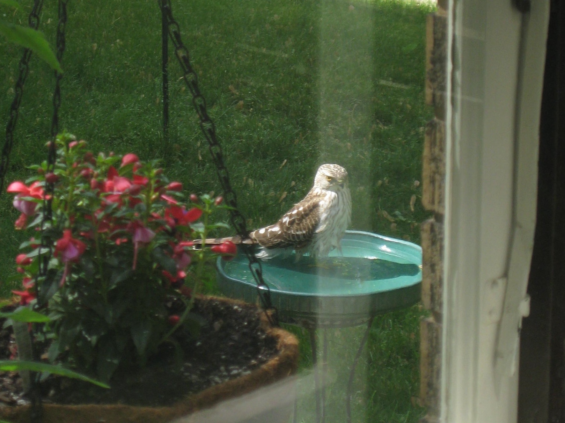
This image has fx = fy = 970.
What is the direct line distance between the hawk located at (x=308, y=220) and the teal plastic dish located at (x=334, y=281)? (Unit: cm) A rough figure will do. roughly 24 centimetres
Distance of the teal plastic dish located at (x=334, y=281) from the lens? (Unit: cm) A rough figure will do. Estimated at 201 centimetres.
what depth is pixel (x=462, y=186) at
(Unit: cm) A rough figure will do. Maybe 150 centimetres.
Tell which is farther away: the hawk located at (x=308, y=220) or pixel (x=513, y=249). The hawk located at (x=308, y=220) lies farther out.
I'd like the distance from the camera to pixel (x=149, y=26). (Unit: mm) Pixel (x=149, y=26) sits about 2664 millimetres away.
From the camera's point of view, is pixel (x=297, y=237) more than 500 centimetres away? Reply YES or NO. NO
